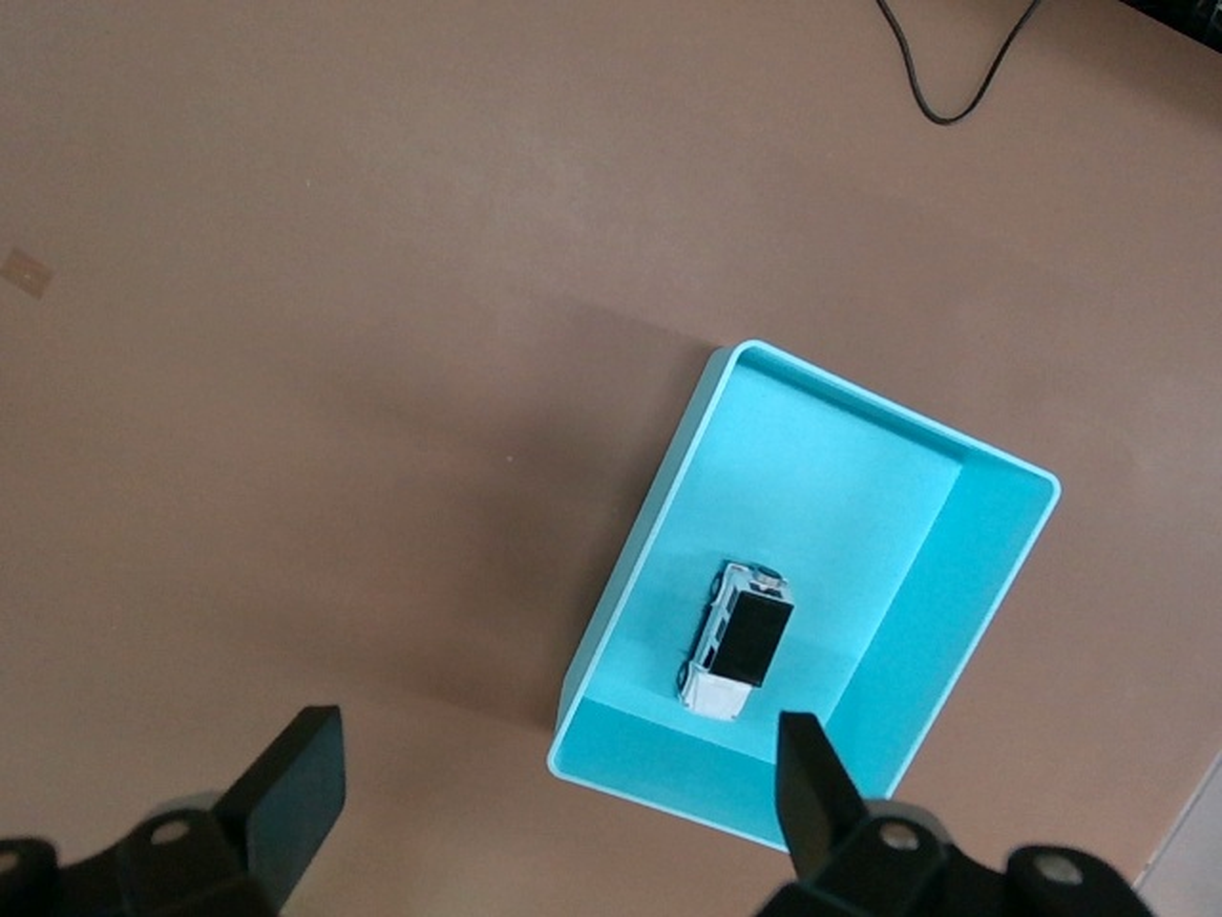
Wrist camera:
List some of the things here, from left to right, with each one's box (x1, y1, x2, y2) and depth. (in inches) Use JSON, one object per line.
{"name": "light blue plastic bin", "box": [548, 342, 1060, 846], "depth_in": 23.0}
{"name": "white toy car", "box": [678, 562, 794, 720], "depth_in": 21.1}

